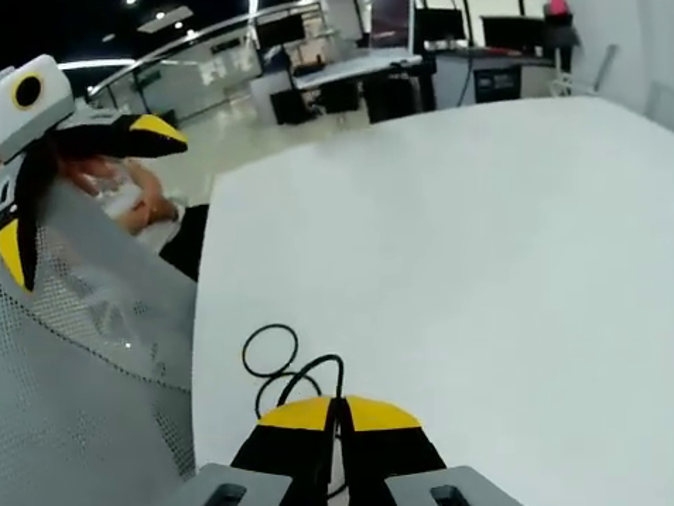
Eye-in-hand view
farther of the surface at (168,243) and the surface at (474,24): surface at (474,24)
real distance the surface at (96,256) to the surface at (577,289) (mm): 389
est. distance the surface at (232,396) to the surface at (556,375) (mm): 207
